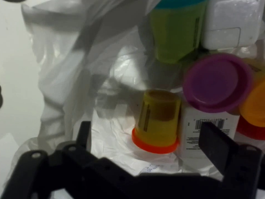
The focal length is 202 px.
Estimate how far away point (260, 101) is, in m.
0.165
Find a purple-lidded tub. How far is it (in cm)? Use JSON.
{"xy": [217, 83], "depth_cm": 16.3}
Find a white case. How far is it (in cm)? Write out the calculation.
Location: (232, 25)
Endpoints: (204, 25), (260, 25)
Size in the image = 260 − 204 = 56 px
True size ≈ 4.4 cm
Depth = focal length × true size / size in the image = 202 × 4.4 / 56 = 15.9 cm
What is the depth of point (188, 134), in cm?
21.2
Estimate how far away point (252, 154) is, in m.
0.110
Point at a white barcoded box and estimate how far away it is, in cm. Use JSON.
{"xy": [190, 133], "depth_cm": 21.1}
